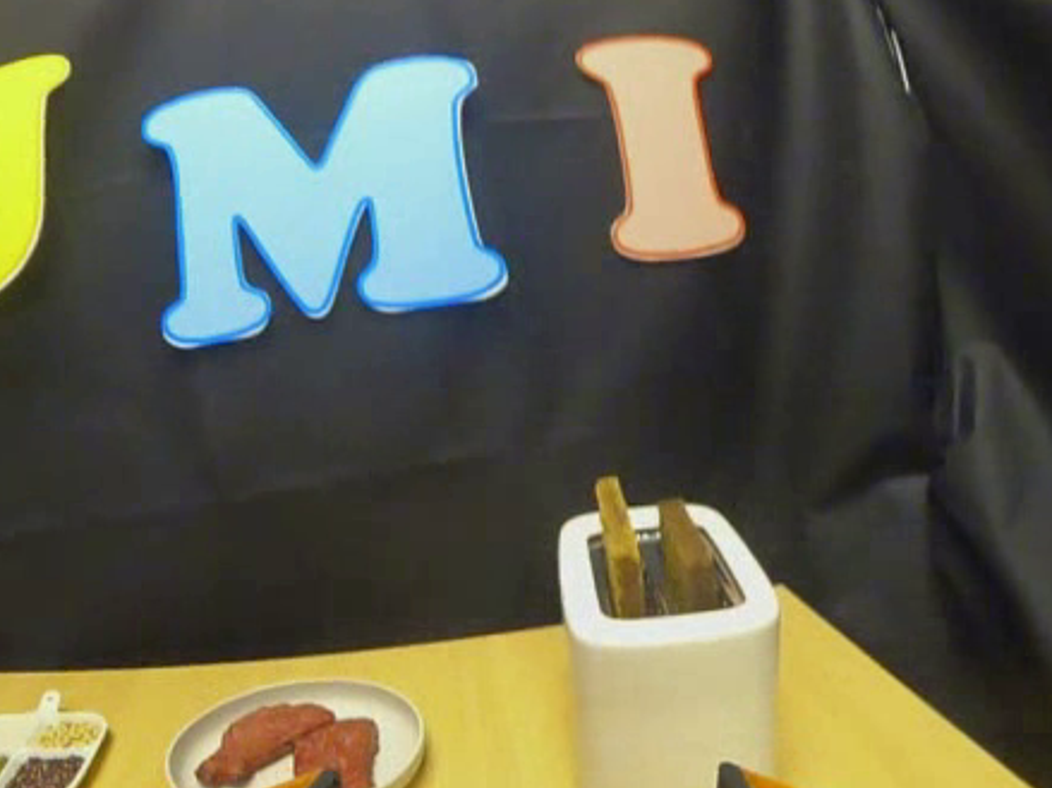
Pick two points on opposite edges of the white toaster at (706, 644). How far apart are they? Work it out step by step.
Real span ≈ 10.8 cm
Edge pixels: (572, 656), (780, 638)
Apparent span = √((780 - 572)² + (656 - 638)²) = 209 px
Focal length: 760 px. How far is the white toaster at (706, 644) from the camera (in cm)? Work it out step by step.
Distance = focal length × real span / apparent span = 760 × 10.8 / 209 = 39.3 cm
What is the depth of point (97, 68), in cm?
63.5
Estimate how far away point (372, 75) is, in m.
0.712
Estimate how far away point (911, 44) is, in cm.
70.1
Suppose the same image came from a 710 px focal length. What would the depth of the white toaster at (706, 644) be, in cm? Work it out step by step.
Distance = focal length × real span / apparent span = 710 × 10.8 / 209 = 36.7 cm
